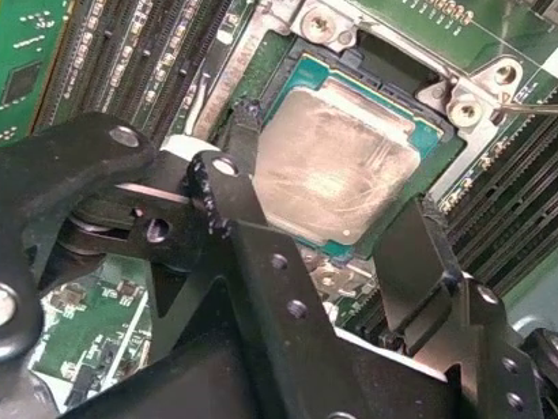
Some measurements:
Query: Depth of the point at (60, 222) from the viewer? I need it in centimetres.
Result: 8.3 centimetres
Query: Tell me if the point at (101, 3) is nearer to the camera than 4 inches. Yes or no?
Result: no
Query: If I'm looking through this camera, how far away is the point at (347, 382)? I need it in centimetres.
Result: 7.0 centimetres
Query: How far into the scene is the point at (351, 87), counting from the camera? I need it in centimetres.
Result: 14.1 centimetres
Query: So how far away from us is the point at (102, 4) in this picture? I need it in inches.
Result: 5.2 inches
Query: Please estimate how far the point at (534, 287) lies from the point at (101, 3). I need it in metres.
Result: 0.163 metres
